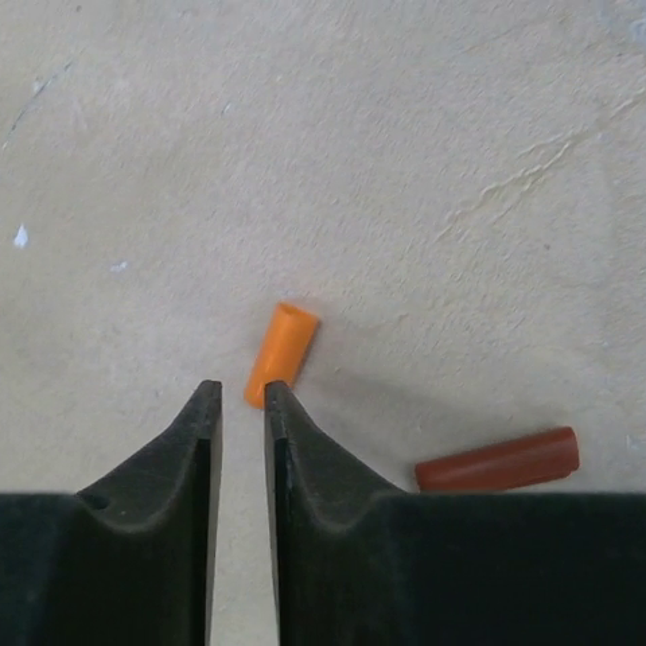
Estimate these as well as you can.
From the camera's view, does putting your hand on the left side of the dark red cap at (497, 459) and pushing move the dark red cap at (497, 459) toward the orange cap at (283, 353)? no
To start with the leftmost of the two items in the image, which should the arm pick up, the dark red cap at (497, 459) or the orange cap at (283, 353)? the orange cap
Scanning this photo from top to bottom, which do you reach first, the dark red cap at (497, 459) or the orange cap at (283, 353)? the orange cap
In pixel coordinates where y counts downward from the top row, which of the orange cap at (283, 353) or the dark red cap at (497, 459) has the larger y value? the dark red cap
